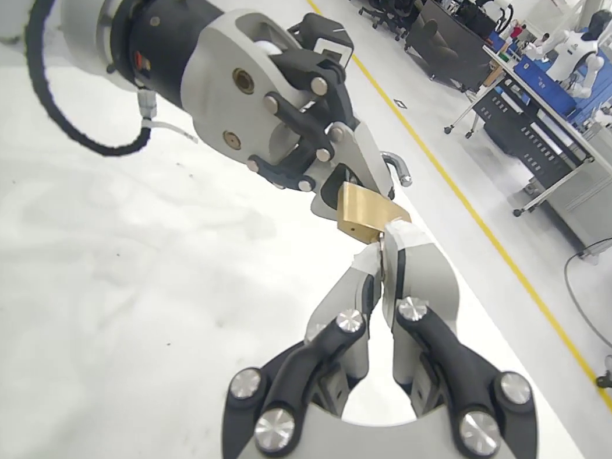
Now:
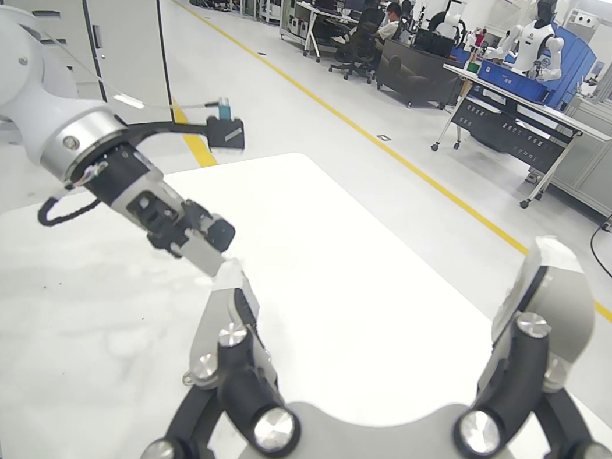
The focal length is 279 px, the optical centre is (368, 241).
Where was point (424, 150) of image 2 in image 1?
[436, 129]
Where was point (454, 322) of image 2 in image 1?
[474, 332]
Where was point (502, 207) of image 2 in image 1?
[496, 209]
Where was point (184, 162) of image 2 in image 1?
hidden
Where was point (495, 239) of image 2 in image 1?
[482, 239]
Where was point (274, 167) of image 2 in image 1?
hidden
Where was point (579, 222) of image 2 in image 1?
[559, 243]
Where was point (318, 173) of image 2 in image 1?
hidden
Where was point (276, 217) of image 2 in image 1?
hidden
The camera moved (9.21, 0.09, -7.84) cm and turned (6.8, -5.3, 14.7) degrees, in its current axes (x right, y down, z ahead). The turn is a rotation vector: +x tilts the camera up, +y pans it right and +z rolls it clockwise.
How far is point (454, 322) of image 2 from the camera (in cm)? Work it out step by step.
Same point in image 1: (474, 332)
Lens distortion: small
Without the rotation = (474, 332) rotated by (-6.8, 5.3, -14.7) degrees = (536, 338)
Disparity in x = 536 − 454 = 82 px
Pixels from centre = 536 − 368 = 168 px
Depth = (focal length × move right − pixels from centre × move ahead) ÷ disparity = (279 × 9.21 − 168 × (-7.84)) ÷ 82 = (2569.59 − (-1317.12)) ÷ 82 = 3886.71 ÷ 82 = 47.4 cm
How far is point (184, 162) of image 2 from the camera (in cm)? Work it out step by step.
Same point in image 1: hidden, so can't triangulate
Depth by eye ≈ 174.2 cm
